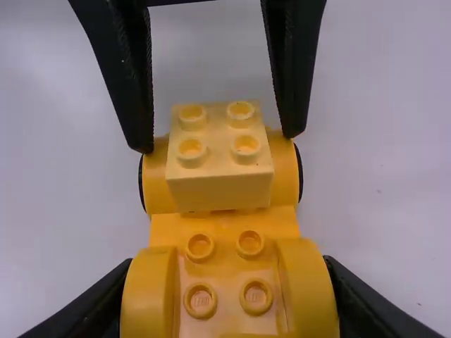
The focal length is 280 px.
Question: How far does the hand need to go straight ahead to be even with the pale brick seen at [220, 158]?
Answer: 9 millimetres

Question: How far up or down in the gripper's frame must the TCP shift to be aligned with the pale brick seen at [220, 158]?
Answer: up by 39 millimetres

